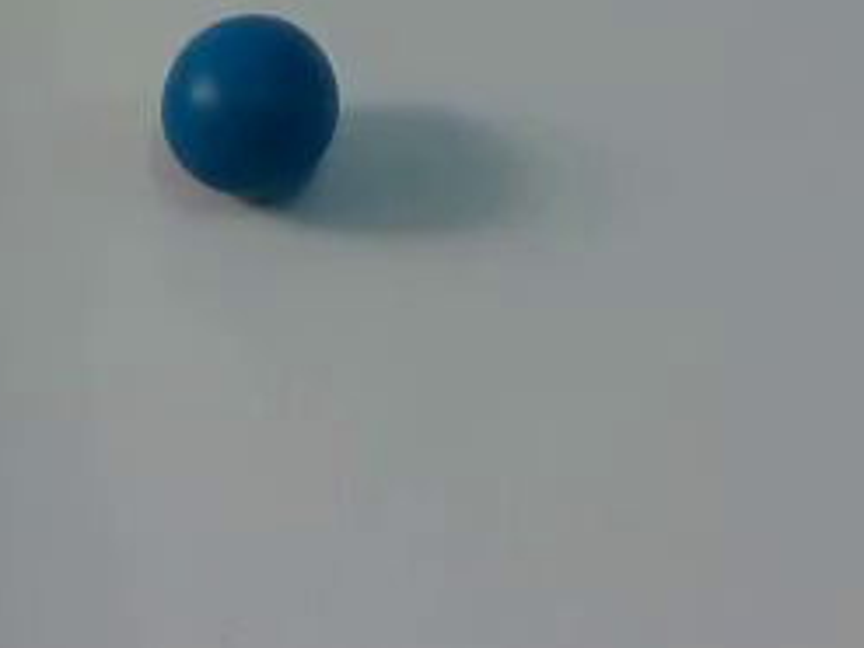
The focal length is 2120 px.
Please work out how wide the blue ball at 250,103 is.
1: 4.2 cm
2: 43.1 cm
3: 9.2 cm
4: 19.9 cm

1: 4.2 cm

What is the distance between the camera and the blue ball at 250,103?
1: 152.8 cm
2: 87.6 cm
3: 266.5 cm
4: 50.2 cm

4: 50.2 cm

